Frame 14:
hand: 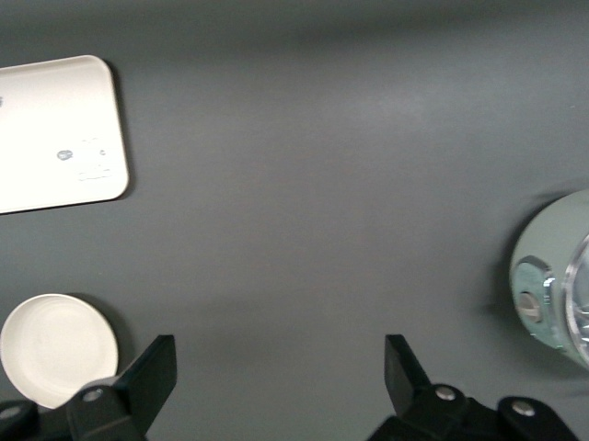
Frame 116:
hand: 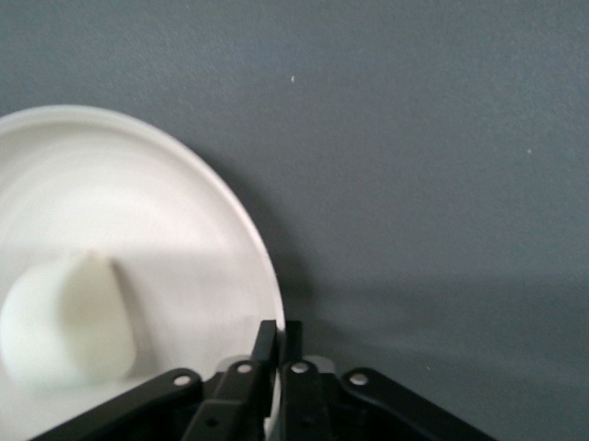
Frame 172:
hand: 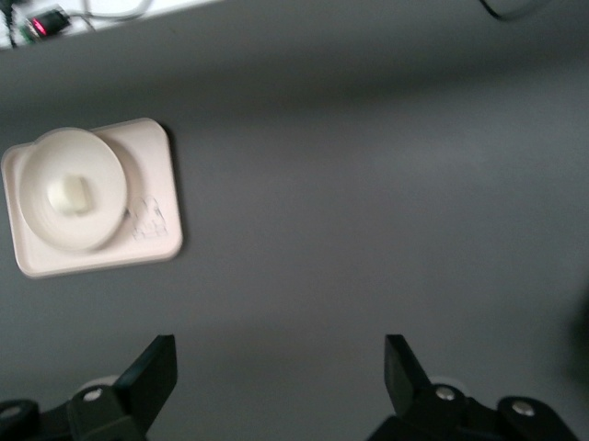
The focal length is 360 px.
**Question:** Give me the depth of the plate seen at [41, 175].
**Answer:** ~60.2 cm

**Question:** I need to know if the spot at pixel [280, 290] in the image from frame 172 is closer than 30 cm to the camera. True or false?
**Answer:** false

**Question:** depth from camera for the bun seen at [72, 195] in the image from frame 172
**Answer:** ~59.5 cm

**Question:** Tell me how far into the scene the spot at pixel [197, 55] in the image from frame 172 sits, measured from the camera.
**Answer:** ~56.1 cm

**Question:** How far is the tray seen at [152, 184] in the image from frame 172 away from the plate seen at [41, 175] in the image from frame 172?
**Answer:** ~20.4 cm

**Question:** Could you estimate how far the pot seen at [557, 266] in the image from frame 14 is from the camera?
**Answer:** ~42.6 cm

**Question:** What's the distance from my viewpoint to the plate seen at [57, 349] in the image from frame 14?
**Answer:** ~60.1 cm

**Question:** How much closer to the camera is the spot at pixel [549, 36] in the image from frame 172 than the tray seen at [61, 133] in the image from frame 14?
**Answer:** 7.9 cm

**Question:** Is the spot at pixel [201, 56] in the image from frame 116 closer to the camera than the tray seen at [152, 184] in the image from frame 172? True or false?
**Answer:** true

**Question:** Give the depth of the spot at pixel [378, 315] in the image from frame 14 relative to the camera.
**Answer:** ~56.3 cm

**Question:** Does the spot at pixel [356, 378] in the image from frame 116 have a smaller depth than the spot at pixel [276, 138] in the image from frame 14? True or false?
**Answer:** true

